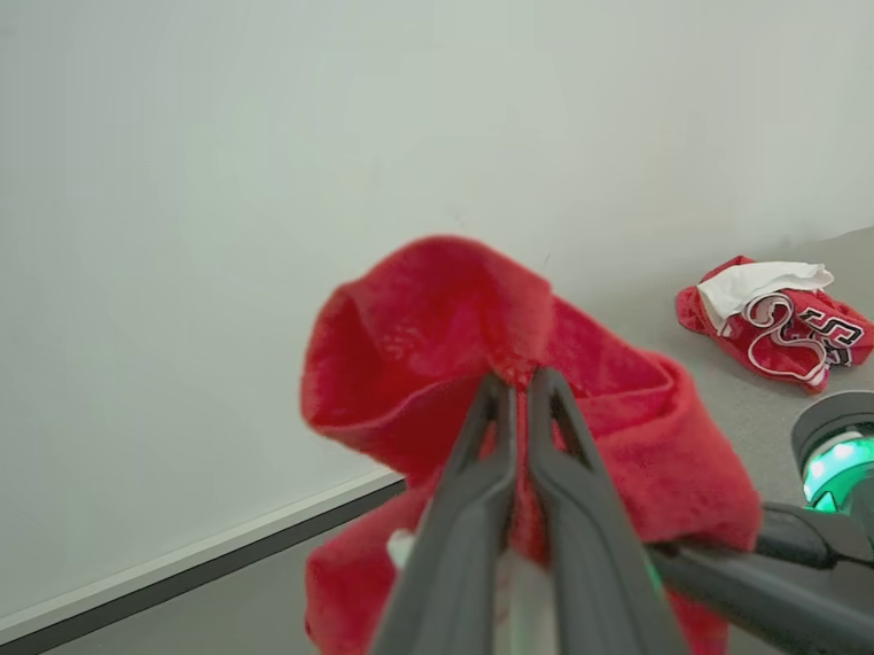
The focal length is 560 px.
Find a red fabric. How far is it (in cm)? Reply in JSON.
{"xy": [810, 335], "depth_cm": 56.1}
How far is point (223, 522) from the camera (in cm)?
67.7
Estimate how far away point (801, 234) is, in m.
1.325
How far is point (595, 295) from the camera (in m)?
0.931
